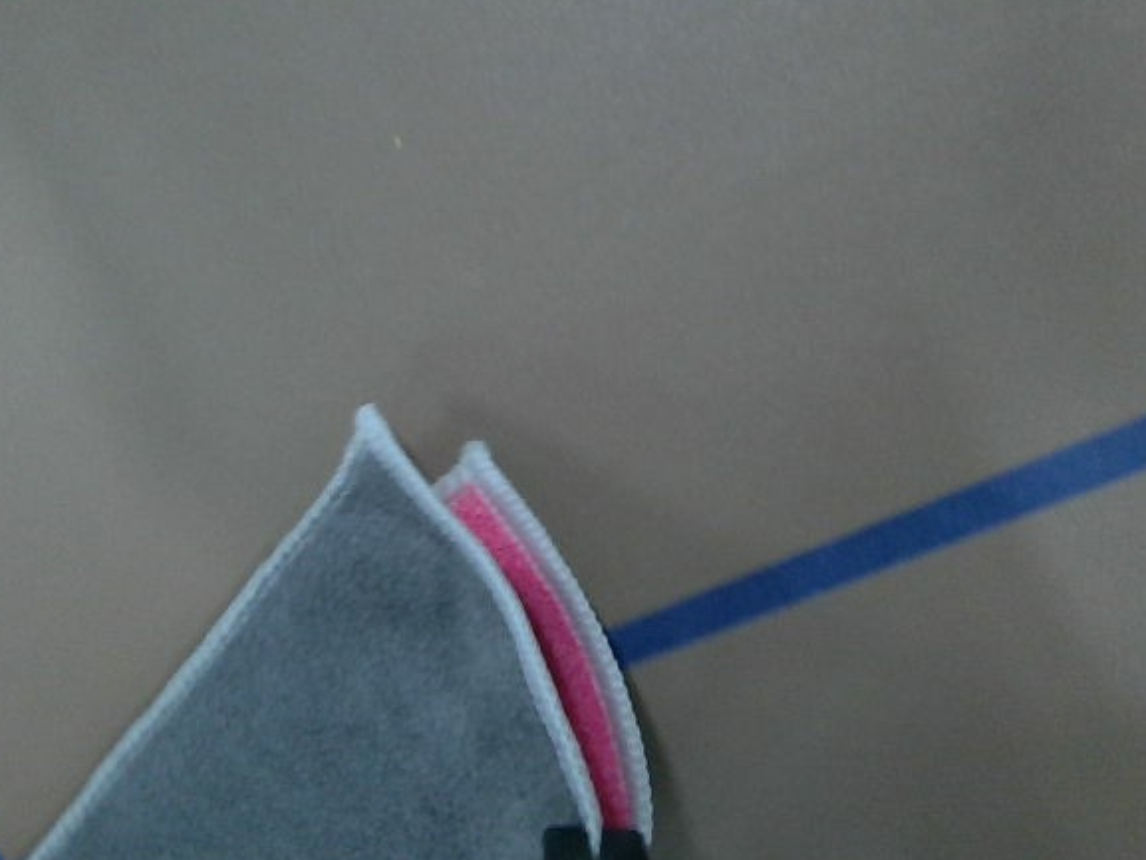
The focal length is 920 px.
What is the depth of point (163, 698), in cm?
23.5
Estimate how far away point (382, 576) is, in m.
0.214
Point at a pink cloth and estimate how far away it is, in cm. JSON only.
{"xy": [565, 654], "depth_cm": 19.1}
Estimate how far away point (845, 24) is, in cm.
18.0
